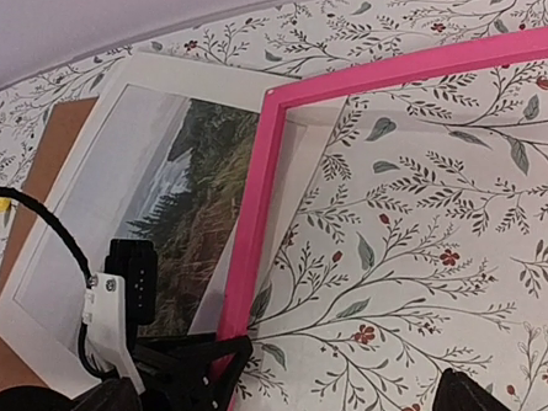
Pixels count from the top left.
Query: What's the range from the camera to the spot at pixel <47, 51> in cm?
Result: 58.0
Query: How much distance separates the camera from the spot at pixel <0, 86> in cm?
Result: 64.9
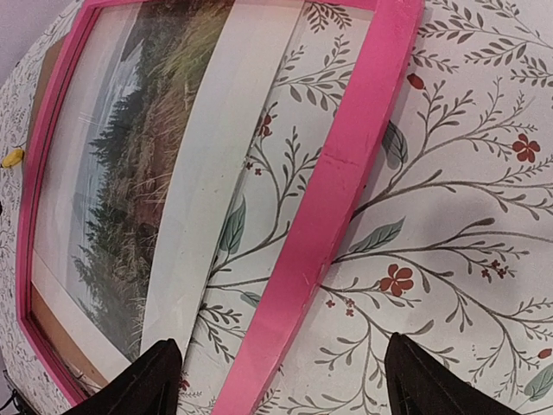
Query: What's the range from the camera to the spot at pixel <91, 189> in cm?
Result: 21.5
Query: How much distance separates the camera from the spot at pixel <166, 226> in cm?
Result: 17.6
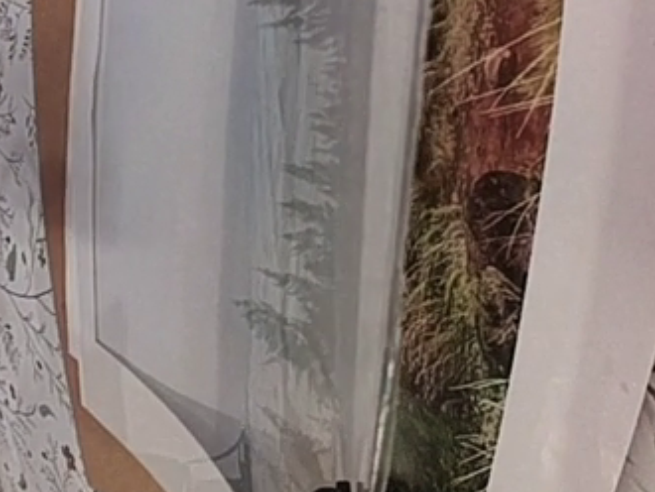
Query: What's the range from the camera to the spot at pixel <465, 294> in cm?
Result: 17.6
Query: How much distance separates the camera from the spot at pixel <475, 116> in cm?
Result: 16.6
